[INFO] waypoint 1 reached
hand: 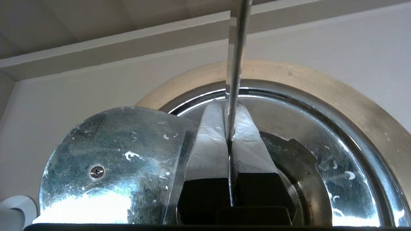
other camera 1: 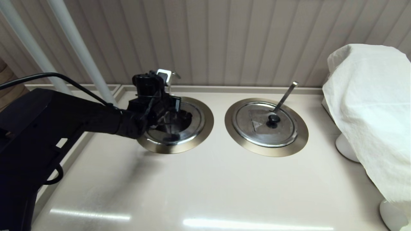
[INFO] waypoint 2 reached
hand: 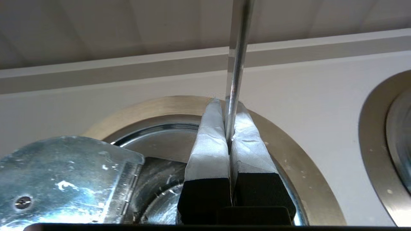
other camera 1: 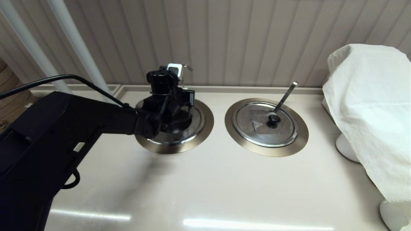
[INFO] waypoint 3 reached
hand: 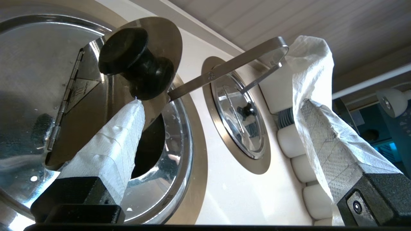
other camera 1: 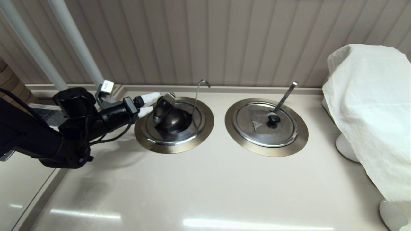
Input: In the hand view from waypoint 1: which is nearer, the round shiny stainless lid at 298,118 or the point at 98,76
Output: The round shiny stainless lid at 298,118 is the nearer one.
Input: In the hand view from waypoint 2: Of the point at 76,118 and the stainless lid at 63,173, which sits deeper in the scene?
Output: The point at 76,118 lies farther out.
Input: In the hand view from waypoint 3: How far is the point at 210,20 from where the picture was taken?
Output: The point at 210,20 sits about 19.9 inches away.
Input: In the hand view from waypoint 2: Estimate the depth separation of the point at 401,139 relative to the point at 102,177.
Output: I'd say 2.5 inches.
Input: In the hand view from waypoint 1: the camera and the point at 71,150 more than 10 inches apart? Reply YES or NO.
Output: NO
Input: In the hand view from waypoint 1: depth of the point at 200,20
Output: It's about 9.2 inches away.
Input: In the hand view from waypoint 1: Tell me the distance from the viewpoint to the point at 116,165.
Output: Roughly 5.4 inches.
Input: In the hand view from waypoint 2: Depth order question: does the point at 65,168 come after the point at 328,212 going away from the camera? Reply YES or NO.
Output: NO
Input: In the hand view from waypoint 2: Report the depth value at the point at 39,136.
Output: It's about 9.3 inches away.
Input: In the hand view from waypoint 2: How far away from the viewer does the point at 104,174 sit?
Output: I'd estimate 6.1 inches.
